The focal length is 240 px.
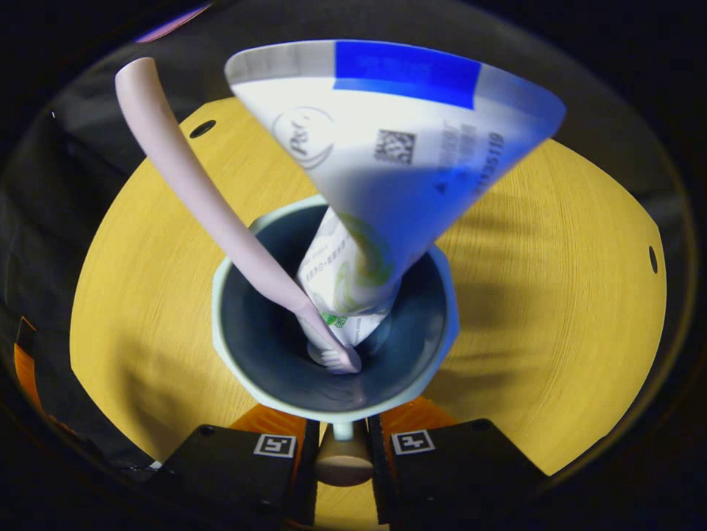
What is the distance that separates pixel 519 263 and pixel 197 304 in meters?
0.263

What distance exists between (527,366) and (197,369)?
0.879ft

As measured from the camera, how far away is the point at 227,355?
0.233ft

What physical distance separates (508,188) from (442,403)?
0.215m

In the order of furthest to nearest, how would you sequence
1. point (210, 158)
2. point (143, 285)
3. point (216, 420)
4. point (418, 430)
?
point (210, 158)
point (143, 285)
point (216, 420)
point (418, 430)

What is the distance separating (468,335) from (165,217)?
1.016ft

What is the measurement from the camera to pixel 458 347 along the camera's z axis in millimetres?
146

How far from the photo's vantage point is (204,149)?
8.71 inches

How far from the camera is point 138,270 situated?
172 mm

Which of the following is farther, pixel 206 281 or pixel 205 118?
pixel 205 118

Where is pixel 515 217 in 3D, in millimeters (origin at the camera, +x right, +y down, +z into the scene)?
(143, -48, 168)

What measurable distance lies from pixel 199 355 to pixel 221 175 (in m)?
0.196

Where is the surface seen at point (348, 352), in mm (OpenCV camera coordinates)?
(-2, 49, 110)

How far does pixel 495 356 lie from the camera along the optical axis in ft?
0.466

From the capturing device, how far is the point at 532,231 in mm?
163

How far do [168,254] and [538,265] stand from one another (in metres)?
0.335

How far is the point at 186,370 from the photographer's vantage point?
140 millimetres

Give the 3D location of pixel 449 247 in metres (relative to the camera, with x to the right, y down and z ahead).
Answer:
(0.072, -0.015, 0.166)

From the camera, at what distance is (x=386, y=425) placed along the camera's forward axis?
7.4cm

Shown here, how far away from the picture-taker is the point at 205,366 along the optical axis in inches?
5.56

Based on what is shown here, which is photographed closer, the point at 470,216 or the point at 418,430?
the point at 418,430

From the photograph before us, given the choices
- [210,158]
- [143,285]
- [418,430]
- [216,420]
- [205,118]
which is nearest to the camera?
[418,430]

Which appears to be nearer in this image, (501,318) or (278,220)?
(278,220)
